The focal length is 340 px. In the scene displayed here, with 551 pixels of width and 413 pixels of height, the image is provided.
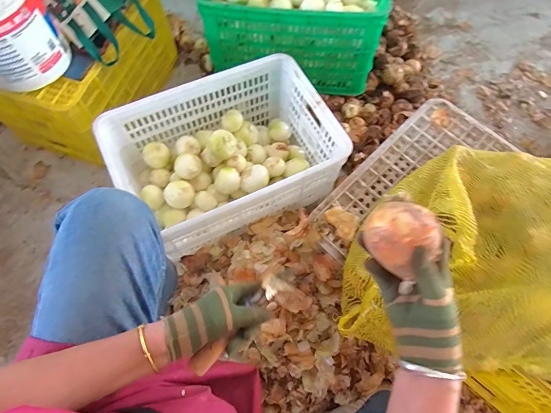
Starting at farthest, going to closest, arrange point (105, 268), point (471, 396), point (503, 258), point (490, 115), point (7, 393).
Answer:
point (490, 115) > point (471, 396) > point (503, 258) > point (105, 268) > point (7, 393)

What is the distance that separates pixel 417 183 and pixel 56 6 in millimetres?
884

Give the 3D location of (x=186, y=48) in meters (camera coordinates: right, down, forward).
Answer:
(-0.302, -0.534, 1.169)

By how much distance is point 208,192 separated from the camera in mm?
898

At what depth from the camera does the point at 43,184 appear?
0.97 m

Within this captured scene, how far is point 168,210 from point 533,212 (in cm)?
79.9

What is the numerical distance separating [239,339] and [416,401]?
0.707ft

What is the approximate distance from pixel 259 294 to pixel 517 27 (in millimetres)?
1494

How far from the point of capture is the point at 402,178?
745mm

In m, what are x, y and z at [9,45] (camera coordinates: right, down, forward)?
(-0.517, -0.313, 0.680)

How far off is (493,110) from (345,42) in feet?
1.98

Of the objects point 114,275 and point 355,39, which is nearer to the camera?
point 114,275

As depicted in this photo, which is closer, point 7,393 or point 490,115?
point 7,393

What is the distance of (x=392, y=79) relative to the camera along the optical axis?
42.73 inches

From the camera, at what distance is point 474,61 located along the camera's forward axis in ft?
3.99

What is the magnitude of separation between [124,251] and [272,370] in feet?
1.48

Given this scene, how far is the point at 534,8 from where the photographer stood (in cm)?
130.5

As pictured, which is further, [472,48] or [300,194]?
[472,48]

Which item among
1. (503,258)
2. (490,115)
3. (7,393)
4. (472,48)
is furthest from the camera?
(472,48)

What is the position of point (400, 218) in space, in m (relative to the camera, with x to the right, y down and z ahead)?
(0.131, 0.014, 0.349)

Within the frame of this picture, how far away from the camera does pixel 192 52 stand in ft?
3.84

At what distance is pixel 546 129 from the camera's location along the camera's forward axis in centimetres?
110.7

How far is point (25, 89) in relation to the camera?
784mm
